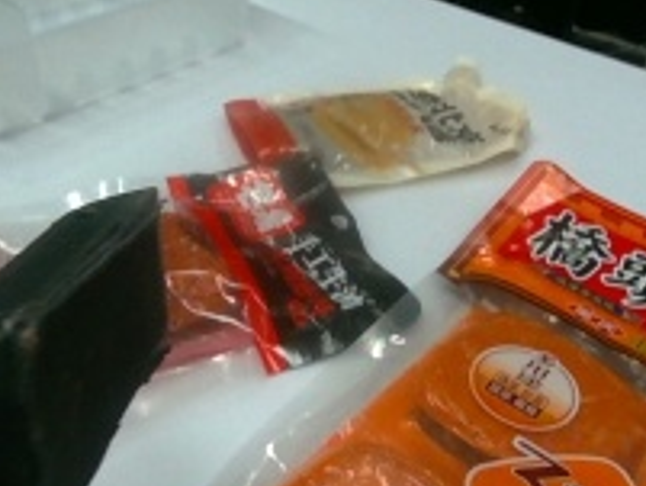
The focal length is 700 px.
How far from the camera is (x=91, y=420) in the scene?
0.077m

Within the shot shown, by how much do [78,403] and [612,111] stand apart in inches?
16.69

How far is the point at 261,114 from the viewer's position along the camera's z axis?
36.3 centimetres

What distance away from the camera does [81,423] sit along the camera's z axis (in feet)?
0.246

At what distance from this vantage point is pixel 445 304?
10.67 inches

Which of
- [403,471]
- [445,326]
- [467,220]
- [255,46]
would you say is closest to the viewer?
[403,471]

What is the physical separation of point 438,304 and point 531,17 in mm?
1966

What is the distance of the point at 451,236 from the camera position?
1.045ft

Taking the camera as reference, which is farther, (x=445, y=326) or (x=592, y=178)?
(x=592, y=178)

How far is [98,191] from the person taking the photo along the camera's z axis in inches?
12.84

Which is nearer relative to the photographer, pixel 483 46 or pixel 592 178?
pixel 592 178

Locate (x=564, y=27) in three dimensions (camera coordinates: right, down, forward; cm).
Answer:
(62.4, -55.7, 173.8)

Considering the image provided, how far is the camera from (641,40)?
199.7cm

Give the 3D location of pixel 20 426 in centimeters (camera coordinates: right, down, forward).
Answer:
(-2.7, 1.7, 6.7)

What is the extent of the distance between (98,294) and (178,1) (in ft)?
1.151

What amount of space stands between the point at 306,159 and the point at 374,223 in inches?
1.69

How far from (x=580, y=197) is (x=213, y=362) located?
0.178 metres

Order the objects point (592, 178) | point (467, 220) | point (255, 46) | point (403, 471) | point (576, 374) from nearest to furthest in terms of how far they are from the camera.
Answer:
point (403, 471), point (576, 374), point (467, 220), point (592, 178), point (255, 46)

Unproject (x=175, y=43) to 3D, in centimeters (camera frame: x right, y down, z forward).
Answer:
(-8.6, -11.8, 41.1)

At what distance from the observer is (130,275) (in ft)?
0.268

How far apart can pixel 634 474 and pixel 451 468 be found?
53mm

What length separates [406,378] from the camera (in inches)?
9.02

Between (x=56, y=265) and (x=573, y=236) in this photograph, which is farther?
(x=573, y=236)
